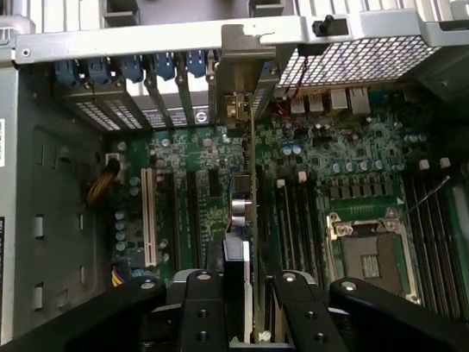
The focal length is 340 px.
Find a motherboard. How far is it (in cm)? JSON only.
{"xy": [345, 177], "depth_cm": 32.1}
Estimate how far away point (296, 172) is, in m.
0.316
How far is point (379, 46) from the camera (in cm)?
23.2
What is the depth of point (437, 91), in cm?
28.5
